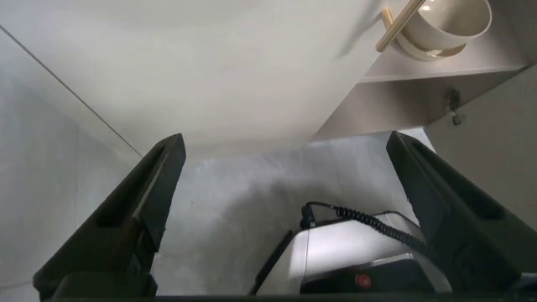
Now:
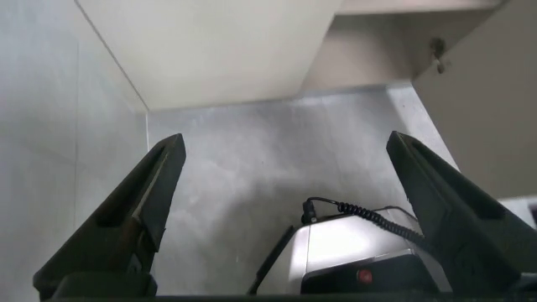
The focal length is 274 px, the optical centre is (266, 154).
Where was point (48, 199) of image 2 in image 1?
out of view
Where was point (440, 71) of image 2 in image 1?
[456, 123]
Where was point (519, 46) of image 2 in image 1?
out of view
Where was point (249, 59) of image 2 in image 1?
[258, 126]
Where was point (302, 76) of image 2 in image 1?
[312, 133]
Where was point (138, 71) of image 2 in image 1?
[140, 144]
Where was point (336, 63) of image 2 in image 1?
[345, 110]
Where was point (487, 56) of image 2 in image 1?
[509, 117]
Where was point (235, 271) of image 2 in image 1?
out of view
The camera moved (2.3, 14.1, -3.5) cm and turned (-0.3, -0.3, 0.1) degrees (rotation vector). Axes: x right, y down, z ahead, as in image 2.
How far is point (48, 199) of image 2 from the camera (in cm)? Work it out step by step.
Same point in image 1: out of view, so can't triangulate
Estimated depth ≈ 32.8 cm
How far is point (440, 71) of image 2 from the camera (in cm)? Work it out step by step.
Same point in image 1: (456, 123)
Lens distortion: small
With the camera's turn undone = (456, 123) rotated by (0.3, 0.3, -0.1) degrees = (458, 121)
Disparity in y = 121 - 71 = 50 px
Pixels from centre = 121 - 154 = -33 px
Depth = (focal length · move down - pixels from centre · move ahead) / disparity = (274 · 14.1 - (-33) · (-3.5)) / 50 = (3863.4 - 115.5) / 50 = 3747.9 / 50 = 75.0 cm
